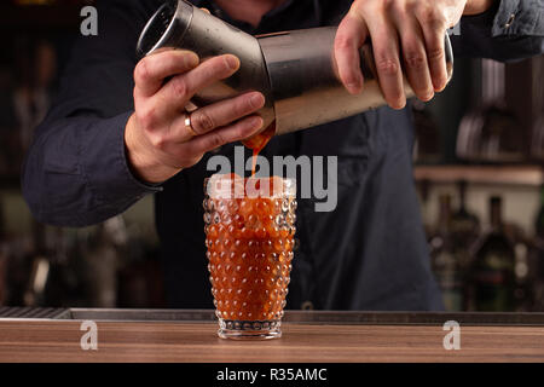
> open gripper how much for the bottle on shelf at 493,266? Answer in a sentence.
The real-world width of the bottle on shelf at 493,266 is close to 8 cm.
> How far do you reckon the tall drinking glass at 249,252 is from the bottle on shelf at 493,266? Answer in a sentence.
The tall drinking glass at 249,252 and the bottle on shelf at 493,266 are 109 cm apart.
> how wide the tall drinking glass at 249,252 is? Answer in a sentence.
The span of the tall drinking glass at 249,252 from edge to edge is 9 cm.
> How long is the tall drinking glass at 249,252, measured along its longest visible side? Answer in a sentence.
Physically, the tall drinking glass at 249,252 is about 17 cm in length.
